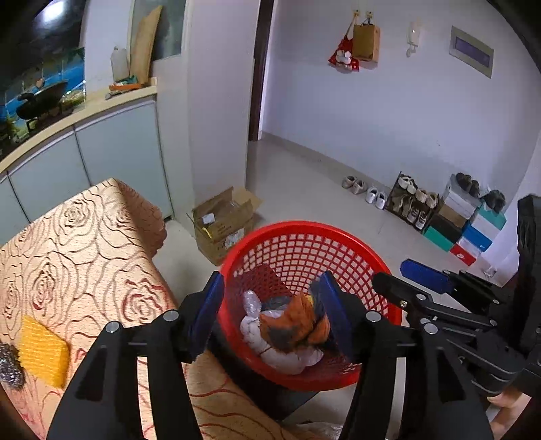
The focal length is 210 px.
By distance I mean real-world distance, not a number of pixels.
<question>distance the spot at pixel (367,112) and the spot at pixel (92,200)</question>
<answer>roughly 1.821 metres</answer>
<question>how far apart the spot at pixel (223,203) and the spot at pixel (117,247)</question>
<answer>roughly 0.822 metres</answer>
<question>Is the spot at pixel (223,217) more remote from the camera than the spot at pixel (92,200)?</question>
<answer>yes</answer>
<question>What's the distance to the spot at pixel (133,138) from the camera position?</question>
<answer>roughly 0.707 metres</answer>
